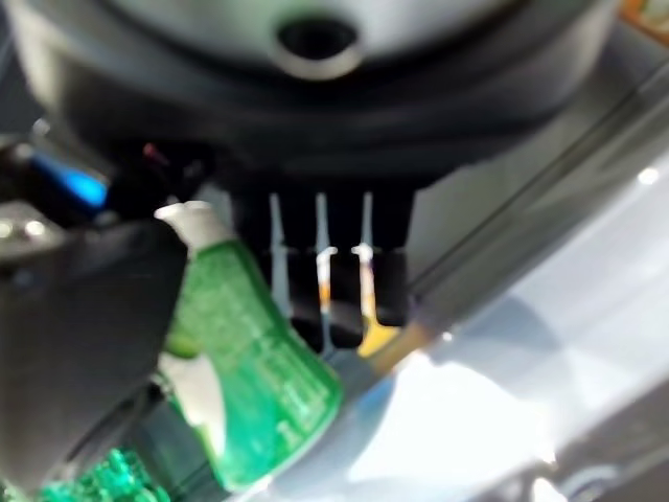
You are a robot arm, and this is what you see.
[request] How far is the spot at 324,147 from me, looking through this camera?
(A) 5.7 in
(B) 3.8 in
(C) 2.6 in
(D) 8.5 in
[reply] C
[request] Depth of the spot at 551,243 from the viewer?
(A) 6.1 in
(B) 3.5 in
(C) 2.0 in
(D) 10.7 in
[reply] A
[request] Depth of the spot at 511,48 from the viewer?
(A) 4.0 in
(B) 1.8 in
[reply] B
[request] Not the pixel distance, the real one: how far is the spot at 551,243 from the spot at 189,189?
(A) 3.8 in
(B) 6.4 in
(C) 2.2 in
(D) 1.3 in
[reply] B
[request] Taking depth into account, what's the distance between the spot at 54,408 and the spot at 405,235?
(A) 4.0 in
(B) 1.9 in
[reply] A
[request] Distance from the spot at 629,164 to the spot at 511,48?
(A) 4.3 in
(B) 2.9 in
(C) 1.9 in
(D) 6.5 in
[reply] D
[request] I'd like to know which is nearer the camera: the spot at 54,408 or the spot at 405,235.
(A) the spot at 405,235
(B) the spot at 54,408
[reply] B
